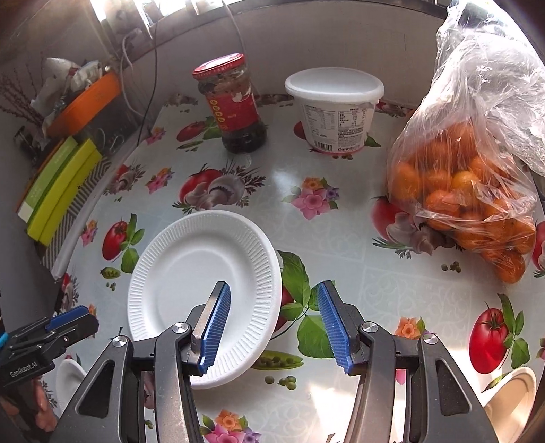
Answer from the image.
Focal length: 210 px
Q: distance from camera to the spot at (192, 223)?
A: around 22.3 cm
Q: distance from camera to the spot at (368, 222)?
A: around 19.6 cm
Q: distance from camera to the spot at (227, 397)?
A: around 13.3 cm
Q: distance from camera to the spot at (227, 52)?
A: around 30.9 cm
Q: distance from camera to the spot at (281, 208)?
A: around 22.6 cm
